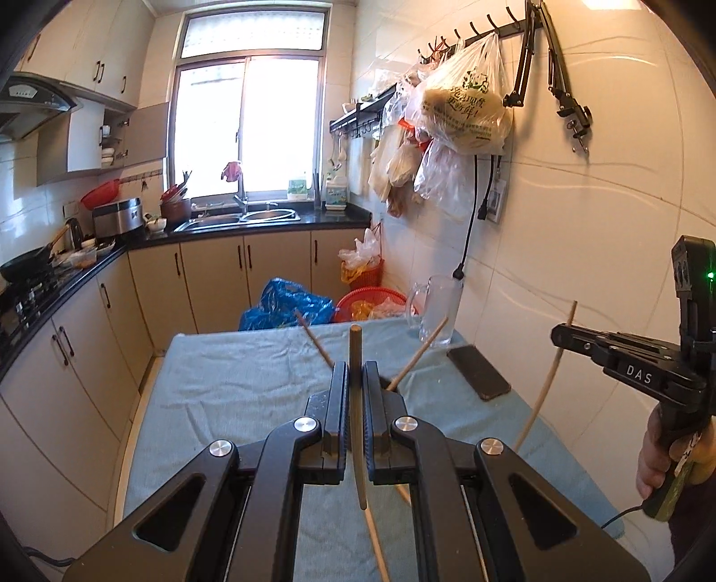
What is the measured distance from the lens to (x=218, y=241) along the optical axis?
131.2 cm

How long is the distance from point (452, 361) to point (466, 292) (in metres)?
0.321

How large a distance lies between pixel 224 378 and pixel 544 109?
0.904 metres

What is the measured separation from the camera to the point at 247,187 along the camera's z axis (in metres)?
1.780

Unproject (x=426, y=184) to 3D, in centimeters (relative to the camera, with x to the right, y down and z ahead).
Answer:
(20.1, -32.5, 72.3)

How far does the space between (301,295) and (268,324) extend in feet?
0.516

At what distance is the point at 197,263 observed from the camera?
131.7 centimetres

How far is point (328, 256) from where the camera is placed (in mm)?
1548

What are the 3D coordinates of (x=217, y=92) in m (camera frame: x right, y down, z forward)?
(-1.009, -1.509, 1.397)

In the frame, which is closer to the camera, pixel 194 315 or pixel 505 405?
pixel 505 405

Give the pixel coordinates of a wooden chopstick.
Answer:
(357, 417)

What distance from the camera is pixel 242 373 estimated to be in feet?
1.619

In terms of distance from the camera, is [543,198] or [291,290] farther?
[291,290]

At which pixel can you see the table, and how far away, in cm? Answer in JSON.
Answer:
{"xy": [233, 385], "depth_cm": 46.1}

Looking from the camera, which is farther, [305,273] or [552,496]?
[305,273]

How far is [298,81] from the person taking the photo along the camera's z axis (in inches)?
60.84

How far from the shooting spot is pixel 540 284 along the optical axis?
54.1 centimetres

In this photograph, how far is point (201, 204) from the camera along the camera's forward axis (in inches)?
67.25

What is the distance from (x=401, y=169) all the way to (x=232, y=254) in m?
0.968
